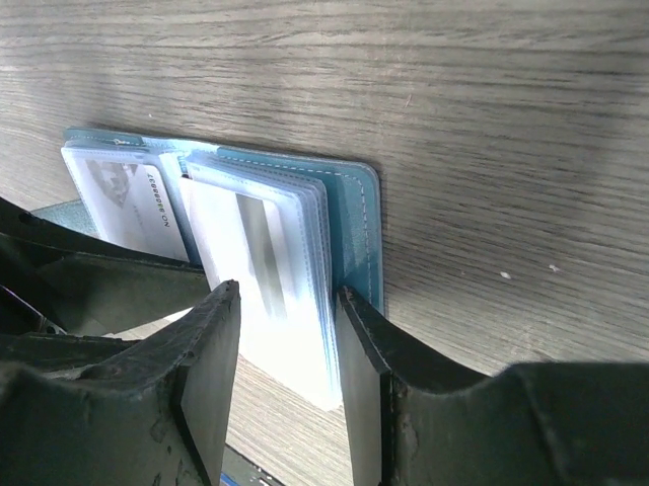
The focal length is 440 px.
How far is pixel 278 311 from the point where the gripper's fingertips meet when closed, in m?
0.009

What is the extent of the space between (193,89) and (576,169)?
116 millimetres

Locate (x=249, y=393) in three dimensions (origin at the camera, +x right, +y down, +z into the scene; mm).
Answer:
(-43, 86, 248)

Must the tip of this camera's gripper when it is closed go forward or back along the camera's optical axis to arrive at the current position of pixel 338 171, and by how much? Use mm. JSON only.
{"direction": "back", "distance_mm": 23}

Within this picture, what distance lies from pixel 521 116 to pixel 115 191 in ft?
0.521

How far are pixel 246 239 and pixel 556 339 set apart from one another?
9.4cm

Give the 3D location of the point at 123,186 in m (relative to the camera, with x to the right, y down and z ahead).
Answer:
(-0.085, -0.024, 0.178)

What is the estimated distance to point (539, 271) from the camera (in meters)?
0.111

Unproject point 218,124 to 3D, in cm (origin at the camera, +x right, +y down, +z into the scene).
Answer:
(-3.6, -4.1, 14.8)

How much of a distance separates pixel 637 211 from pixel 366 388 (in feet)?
0.216

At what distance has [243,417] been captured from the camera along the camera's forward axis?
273mm

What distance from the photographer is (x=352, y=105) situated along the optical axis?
0.116 metres

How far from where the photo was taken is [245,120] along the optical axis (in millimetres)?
140

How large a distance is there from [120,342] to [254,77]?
9.7 centimetres

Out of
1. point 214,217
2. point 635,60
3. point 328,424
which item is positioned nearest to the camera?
point 635,60

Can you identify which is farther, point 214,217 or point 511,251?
point 214,217

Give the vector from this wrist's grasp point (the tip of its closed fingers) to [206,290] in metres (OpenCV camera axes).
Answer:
(-0.039, 0.003, 0.039)

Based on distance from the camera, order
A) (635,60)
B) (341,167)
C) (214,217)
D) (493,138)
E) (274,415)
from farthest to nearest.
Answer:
(274,415) → (214,217) → (341,167) → (493,138) → (635,60)

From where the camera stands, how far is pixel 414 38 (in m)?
0.099

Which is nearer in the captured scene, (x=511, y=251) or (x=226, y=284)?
(x=511, y=251)

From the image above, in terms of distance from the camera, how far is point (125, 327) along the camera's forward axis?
0.634 ft

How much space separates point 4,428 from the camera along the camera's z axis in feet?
0.106

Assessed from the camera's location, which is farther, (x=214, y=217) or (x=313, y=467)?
(x=313, y=467)

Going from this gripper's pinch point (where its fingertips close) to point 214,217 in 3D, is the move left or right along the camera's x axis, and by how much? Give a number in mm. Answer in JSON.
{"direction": "left", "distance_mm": 25}

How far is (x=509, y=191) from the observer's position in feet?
0.344

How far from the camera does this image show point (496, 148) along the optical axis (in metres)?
0.102

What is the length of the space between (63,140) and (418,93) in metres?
0.196
